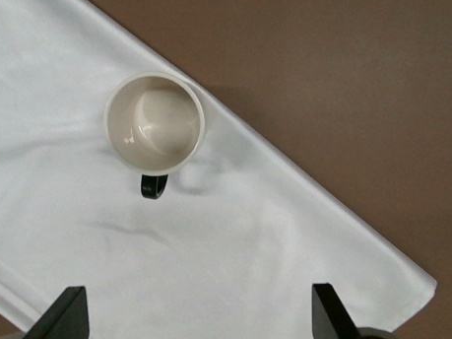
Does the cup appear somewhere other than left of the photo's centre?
no
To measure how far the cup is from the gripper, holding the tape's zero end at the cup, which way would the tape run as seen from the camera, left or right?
right
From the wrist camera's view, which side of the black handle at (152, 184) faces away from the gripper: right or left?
left
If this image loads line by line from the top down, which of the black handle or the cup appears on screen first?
the cup
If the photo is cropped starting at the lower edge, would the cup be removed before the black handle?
no
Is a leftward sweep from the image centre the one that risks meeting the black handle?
yes
